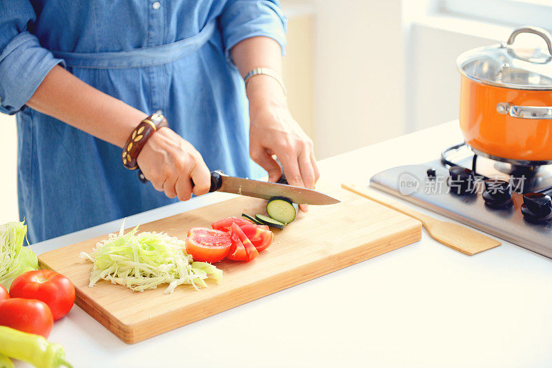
The real-world distance between the kitchen knife located at (263, 189) and the sliced tomato located at (208, 244) is approximately 0.16 m.
The real-world distance between the wooden spatula located at (435, 225) and the whole red tomato located at (45, 290) is approximately 0.56 m.
The longest visible dimension of the whole red tomato located at (45, 290) is 0.08 m.
The estimated width of the sliced tomato located at (208, 244) is 0.06 m.
The span of the kitchen knife along its longest direction is 0.29 m.
